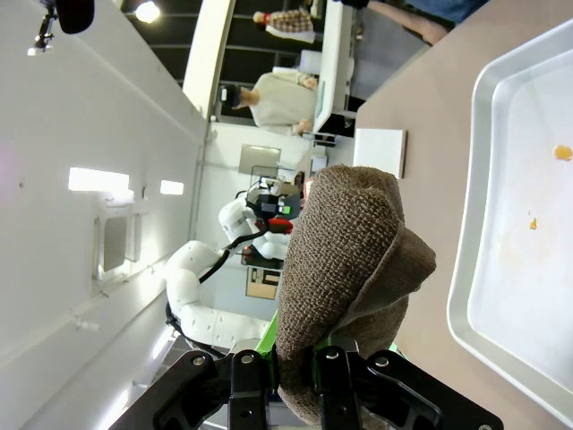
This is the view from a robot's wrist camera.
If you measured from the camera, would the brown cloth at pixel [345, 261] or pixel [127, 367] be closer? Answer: The brown cloth at pixel [345, 261]
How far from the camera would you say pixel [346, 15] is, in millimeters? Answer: 1624mm
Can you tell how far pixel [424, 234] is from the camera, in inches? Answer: 21.4in
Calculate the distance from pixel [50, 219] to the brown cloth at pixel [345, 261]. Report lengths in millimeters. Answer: 2390mm
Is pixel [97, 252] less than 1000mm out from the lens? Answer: No
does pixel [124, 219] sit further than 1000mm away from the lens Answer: Yes
